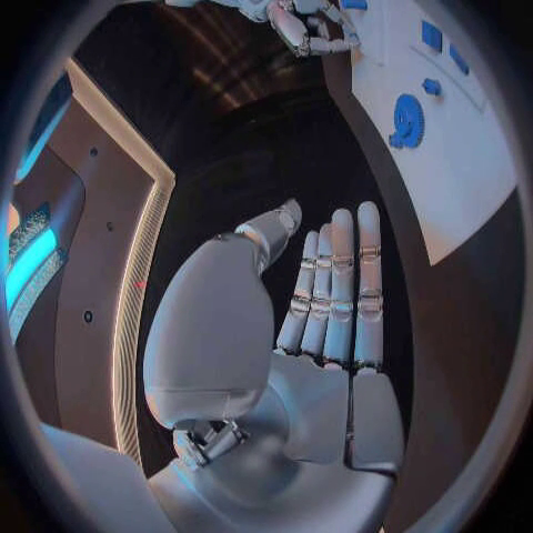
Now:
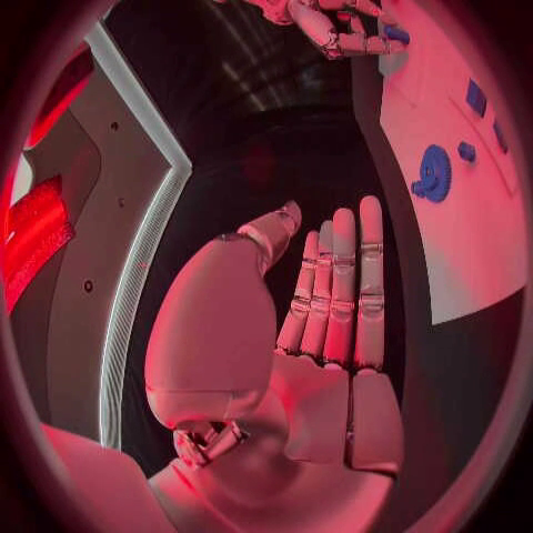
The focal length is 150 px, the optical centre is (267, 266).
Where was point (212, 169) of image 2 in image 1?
[195, 174]
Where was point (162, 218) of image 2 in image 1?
[152, 233]
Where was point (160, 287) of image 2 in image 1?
[159, 301]
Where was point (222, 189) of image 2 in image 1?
[207, 191]
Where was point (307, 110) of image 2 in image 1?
[281, 98]
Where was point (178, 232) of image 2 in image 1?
[169, 244]
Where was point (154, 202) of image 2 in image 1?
[142, 219]
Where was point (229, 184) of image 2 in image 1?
[213, 186]
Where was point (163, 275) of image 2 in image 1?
[160, 289]
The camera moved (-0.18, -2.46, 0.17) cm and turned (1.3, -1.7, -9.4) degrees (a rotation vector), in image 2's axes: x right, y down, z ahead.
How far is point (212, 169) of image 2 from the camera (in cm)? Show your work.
In image 1: (195, 174)
Lens distortion: too large to triangulate
Depth ≈ 114.4 cm
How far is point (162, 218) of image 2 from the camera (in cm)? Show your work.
In image 1: (152, 233)
Lens distortion: too large to triangulate
Depth ≈ 110.3 cm
